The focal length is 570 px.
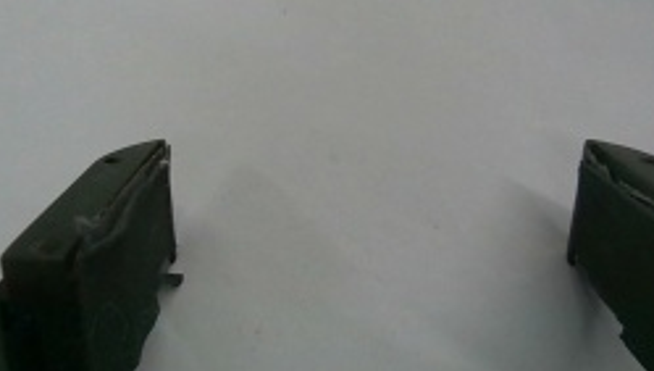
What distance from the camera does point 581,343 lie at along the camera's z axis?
95 millimetres

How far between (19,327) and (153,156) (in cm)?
3.0

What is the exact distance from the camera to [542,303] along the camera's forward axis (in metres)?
0.103

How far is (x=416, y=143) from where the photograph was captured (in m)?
0.119

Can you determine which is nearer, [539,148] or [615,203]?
[615,203]

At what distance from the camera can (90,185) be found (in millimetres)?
76

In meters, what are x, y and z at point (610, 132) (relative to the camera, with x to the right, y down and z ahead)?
(0.061, -0.011, 0.122)

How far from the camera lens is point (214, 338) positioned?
4.04 inches

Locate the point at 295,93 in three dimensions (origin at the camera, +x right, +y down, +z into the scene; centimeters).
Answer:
(-0.7, -2.0, 12.3)

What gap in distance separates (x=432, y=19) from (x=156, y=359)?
0.306 feet

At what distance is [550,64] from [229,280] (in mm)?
85

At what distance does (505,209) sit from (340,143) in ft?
0.117

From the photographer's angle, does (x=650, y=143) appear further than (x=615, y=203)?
Yes

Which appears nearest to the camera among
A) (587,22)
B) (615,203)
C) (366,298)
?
(615,203)

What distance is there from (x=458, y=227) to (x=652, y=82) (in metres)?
0.060

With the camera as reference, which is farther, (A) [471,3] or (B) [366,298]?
(A) [471,3]

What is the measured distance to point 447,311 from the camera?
10.6cm

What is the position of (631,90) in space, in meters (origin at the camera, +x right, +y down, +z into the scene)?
(0.069, -0.021, 0.127)

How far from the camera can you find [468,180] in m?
0.117

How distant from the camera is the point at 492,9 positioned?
0.134 metres

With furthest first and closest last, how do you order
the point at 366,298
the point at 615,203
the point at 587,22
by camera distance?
the point at 587,22 → the point at 366,298 → the point at 615,203

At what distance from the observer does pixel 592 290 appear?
0.094 m
